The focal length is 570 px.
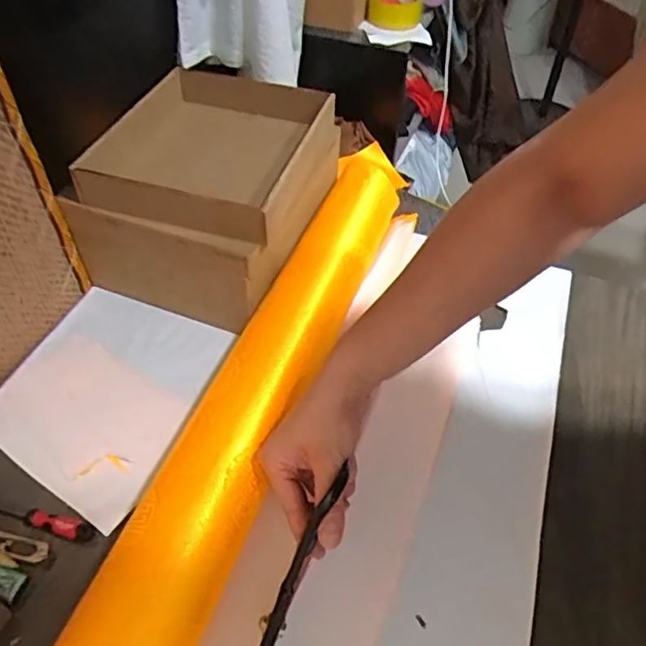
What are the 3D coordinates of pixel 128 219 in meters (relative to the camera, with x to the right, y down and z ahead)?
(-0.190, -0.101, 0.559)

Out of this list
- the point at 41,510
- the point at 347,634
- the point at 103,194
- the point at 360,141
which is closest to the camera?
the point at 347,634

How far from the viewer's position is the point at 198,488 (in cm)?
43.4

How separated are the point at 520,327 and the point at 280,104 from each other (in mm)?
378

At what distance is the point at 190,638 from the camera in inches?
15.06

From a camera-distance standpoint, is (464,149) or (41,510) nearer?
(41,510)

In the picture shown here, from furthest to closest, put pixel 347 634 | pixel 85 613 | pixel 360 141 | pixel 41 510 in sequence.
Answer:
1. pixel 360 141
2. pixel 41 510
3. pixel 347 634
4. pixel 85 613

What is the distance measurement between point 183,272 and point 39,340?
183 millimetres

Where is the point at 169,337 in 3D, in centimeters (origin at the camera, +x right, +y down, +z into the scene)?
(-16.7, 1.5, 62.4)

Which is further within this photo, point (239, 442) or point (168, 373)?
point (168, 373)

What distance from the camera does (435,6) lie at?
1.20 metres

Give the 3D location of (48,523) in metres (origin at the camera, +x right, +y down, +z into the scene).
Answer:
(-0.231, 0.168, 0.482)

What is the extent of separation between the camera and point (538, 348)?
24.84 inches

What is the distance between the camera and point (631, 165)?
1.166ft

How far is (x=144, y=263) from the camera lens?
0.58 metres

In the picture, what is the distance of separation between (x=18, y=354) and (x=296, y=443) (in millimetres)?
350

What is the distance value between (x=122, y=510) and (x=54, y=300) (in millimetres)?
257

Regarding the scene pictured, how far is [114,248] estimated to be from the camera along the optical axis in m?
0.59

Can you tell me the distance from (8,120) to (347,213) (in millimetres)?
363

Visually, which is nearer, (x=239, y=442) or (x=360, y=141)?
(x=239, y=442)

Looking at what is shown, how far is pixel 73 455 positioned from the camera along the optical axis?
529mm

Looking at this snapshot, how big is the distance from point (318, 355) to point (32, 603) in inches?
11.95

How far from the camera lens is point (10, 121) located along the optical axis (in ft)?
1.61
